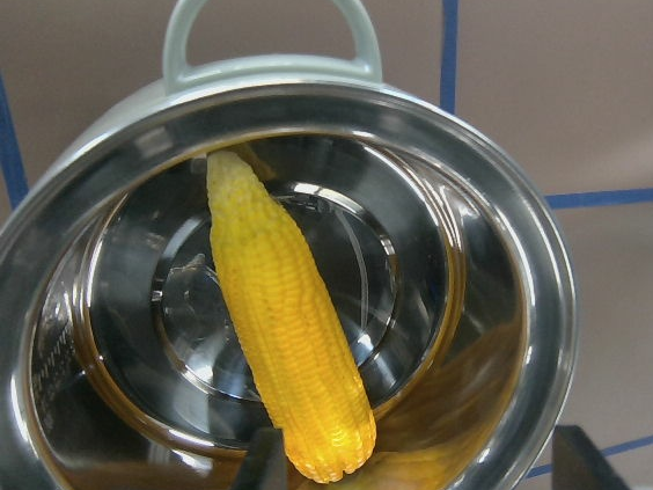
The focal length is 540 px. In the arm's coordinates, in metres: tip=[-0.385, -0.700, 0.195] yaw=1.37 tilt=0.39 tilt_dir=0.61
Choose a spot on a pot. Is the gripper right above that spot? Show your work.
Pot: at (132, 412)
Where the gripper would land: (333, 293)
Offset right in the image: about -0.102 m
Offset up in the image: about -0.059 m
Image right, in the arm's axes = (cos(yaw), sin(yaw)) = (cos(1.37), sin(1.37)) = (0.199, 0.980)
Image up, in the arm's axes = (-sin(yaw), cos(yaw)) = (-0.980, 0.199)
Move = offset right * image right + offset up * image up = -0.102 * (0.199, 0.980) + (-0.059) * (-0.980, 0.199) = (0.038, -0.112) m
Target = tip + move = (-0.385, -0.700) + (0.038, -0.112) = (-0.347, -0.812) m
Length of the move = sqrt(0.038^2 + (-0.112)^2) = 0.118 m
Lined up (within 0.02 m)? 0.118 >= 0.02, so no
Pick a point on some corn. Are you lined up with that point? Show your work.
Corn: at (279, 305)
Where the gripper would land: (333, 293)
Offset right in the image: about -0.027 m
Offset up in the image: about 0.005 m, after correcting for the viewing angle (in raw pixels, the point is below the landing spot)
Image right, in the arm's axes = (cos(yaw), sin(yaw)) = (cos(1.37), sin(1.37)) = (0.199, 0.980)
Image up, in the arm's axes = (-sin(yaw), cos(yaw)) = (-0.980, 0.199)
Move = offset right * image right + offset up * image up = -0.027 * (0.199, 0.980) + 0.005 * (-0.980, 0.199) = (-0.010, -0.025) m
Target = tip + move = (-0.385, -0.700) + (-0.010, -0.025) = (-0.395, -0.725) m
Length of the move = sqrt((-0.010)^2 + (-0.025)^2) = 0.027 m
Lined up (within 0.02 m)? 0.027 >= 0.02, so no
